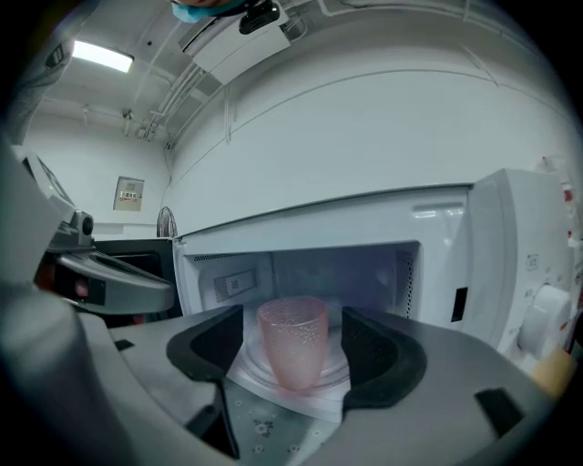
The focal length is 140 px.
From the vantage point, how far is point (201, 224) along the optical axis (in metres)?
1.262

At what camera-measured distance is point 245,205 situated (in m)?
0.965

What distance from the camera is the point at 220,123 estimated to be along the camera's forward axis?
114.1 cm

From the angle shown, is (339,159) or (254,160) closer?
(339,159)

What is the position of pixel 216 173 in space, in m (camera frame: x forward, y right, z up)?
(1.144, -0.714, 0.602)

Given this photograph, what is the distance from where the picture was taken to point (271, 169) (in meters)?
0.858

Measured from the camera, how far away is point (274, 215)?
0.100 meters

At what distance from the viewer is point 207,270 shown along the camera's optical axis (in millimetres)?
225

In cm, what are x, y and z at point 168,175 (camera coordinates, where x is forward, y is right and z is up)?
(171.9, -203.2, 102.1)

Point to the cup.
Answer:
(293, 339)

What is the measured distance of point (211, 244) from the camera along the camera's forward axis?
0.458ft

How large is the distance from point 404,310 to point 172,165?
2.949 meters

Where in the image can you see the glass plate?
(340,368)

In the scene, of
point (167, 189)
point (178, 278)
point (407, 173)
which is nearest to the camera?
point (178, 278)

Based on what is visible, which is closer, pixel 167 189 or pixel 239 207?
pixel 239 207

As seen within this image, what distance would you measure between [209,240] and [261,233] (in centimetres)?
7.6

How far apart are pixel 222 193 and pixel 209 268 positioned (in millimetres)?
1062

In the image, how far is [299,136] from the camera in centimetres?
76.7

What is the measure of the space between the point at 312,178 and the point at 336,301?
2.093 feet
